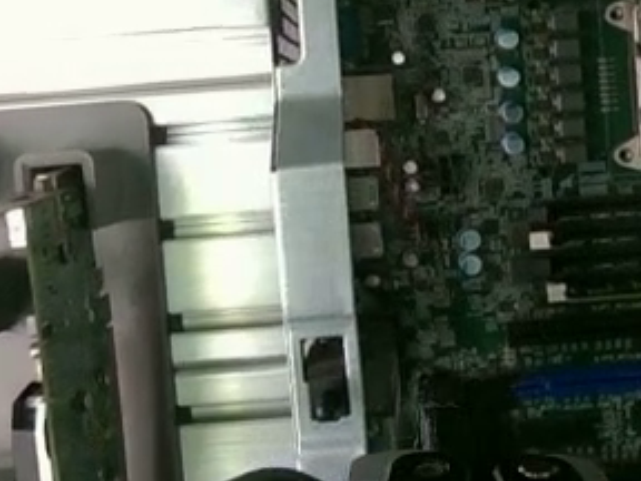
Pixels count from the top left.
The distance from the camera to the green motherboard @ column 441, row 112 comes out to 342 millimetres.
The distance from the camera to the grey moulded plastic holder @ column 130, row 156 comes out to 372 millimetres.
The estimated depth of the spot at pixel column 112, row 194 from the camera is 359 millimetres.
Out of the spot at pixel column 74, row 384 and the spot at pixel column 257, row 212, the one further from the camera is the spot at pixel column 257, row 212.
Relative to the camera, the gpu @ column 76, row 357 sits at a depth of 328 millimetres.
Relative to the camera, the spot at pixel column 168, row 201 sits at a depth of 378 millimetres.
